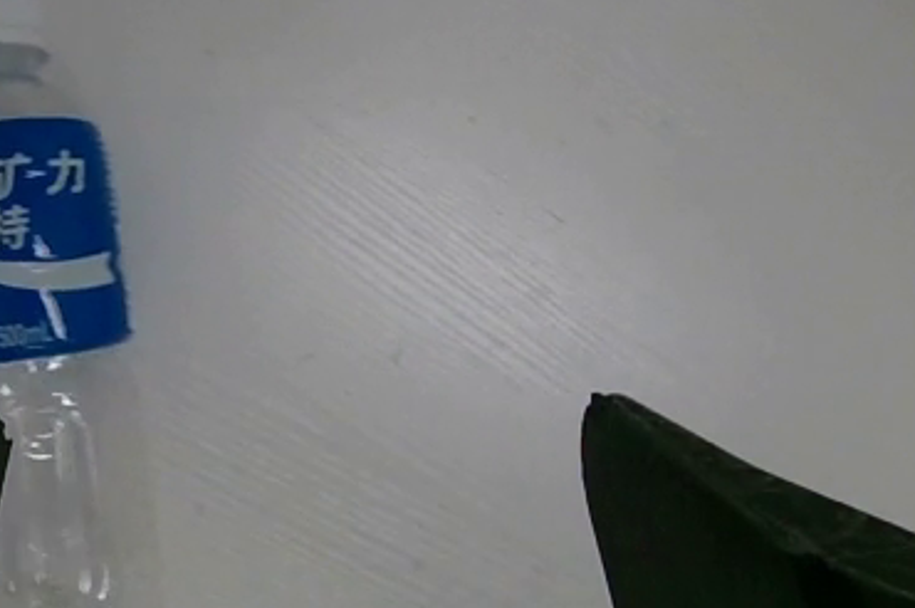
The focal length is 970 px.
**Question:** Is the gap between the fingertips and the bottle at pixel (x=18, y=287) smaller than 20 centimetres?
A: Yes
B: No
**Answer:** A

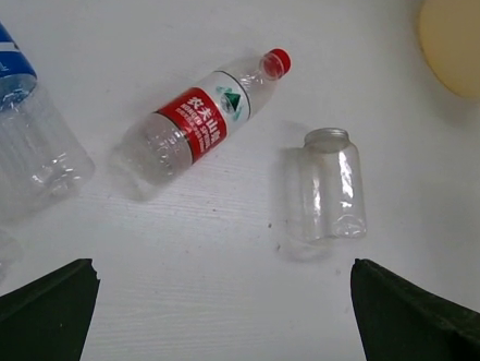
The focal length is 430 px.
**Question:** Is the gap between the fingertips and the red cap smaller than 18 centimetres?
A: No
B: Yes
**Answer:** A

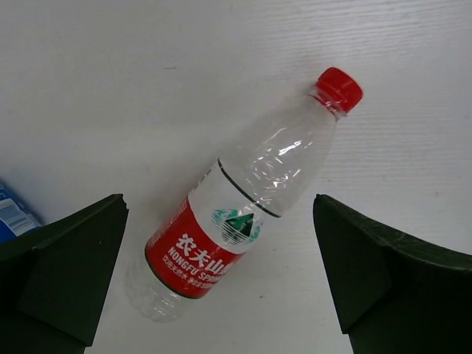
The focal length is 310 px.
**Question:** Is the gap between the fingertips and the red cap smaller than 8 centimetres?
A: No
B: Yes
**Answer:** A

